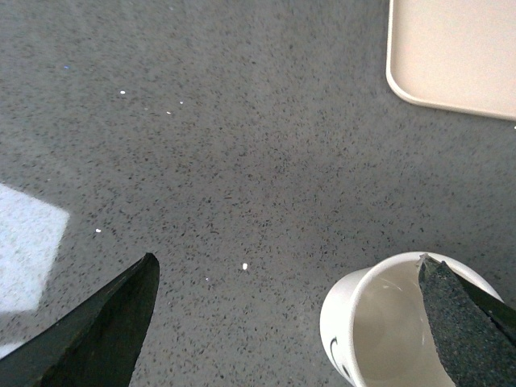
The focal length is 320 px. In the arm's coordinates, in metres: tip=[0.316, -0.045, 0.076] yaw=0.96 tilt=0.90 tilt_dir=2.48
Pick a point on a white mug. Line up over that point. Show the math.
White mug: pixel (376, 339)
Spot straight below the gripper: (251, 300)
Error right in the picture ≈ 0.096 m
Error up in the picture ≈ -0.027 m
Picture right, in the arm's axes = (cos(yaw), sin(yaw)) = (cos(0.96), sin(0.96)) = (0.574, 0.819)
Picture up, in the arm's axes = (-sin(yaw), cos(yaw)) = (-0.819, 0.574)
Move = error right × picture right + error up × picture up = 0.096 × (0.574, 0.819) + (-0.027) × (-0.819, 0.574) = (0.077, 0.063) m
Goal = tip + move = (0.316, -0.045) + (0.077, 0.063) = (0.393, 0.018) m
Distance to move = √(0.077² + 0.063²) = 0.099 m
Lined up before moving (within 0.02 m)? 0.099 ≥ 0.02, so no
